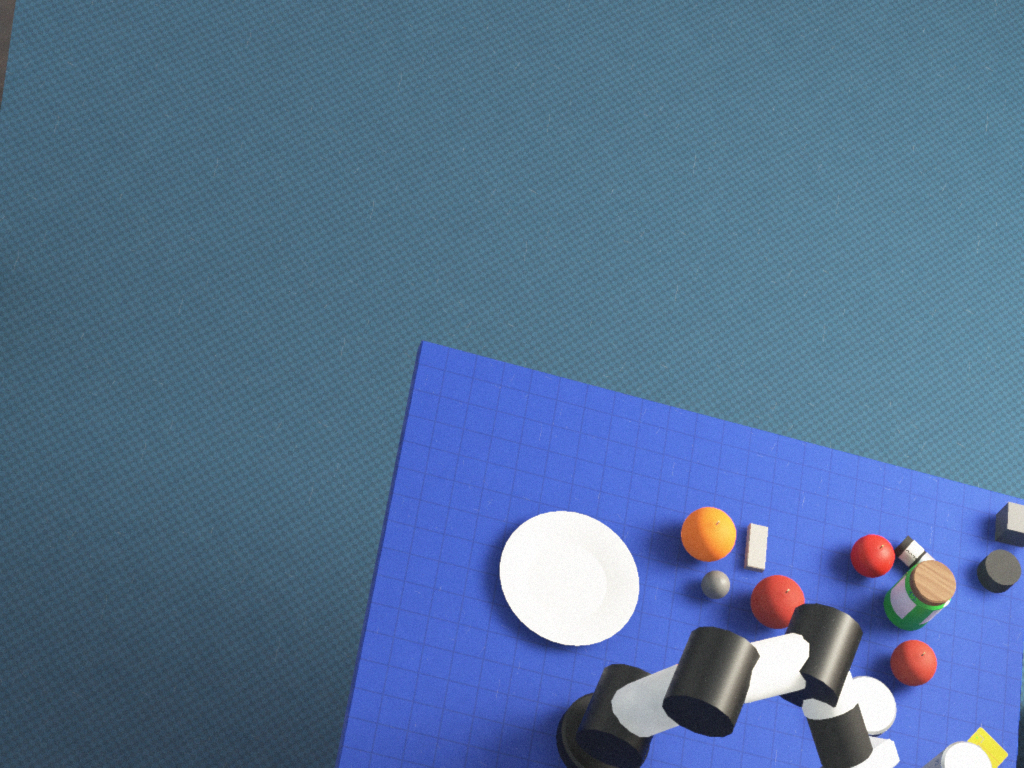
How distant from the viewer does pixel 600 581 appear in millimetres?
3463

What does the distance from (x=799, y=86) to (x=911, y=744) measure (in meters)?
1.732

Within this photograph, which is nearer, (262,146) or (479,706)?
(479,706)

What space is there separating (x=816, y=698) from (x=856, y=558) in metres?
0.424

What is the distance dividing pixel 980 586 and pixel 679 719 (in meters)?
0.713

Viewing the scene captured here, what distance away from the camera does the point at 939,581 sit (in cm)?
347.9

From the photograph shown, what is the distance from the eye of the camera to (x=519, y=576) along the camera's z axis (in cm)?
342.9

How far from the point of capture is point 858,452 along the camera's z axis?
14.759 ft

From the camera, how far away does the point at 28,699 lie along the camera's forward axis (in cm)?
391.0

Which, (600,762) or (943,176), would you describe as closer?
(600,762)

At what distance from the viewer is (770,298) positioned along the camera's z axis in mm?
4600

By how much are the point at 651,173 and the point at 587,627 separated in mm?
1442

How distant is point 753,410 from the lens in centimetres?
448.2

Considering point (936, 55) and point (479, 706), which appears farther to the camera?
point (936, 55)

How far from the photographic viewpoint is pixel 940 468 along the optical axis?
4.527 m

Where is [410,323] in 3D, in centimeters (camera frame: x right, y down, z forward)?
(-17.7, -10.5, 438.5)

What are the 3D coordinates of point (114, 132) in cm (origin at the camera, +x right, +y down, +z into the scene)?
(-69.5, -44.0, 440.7)
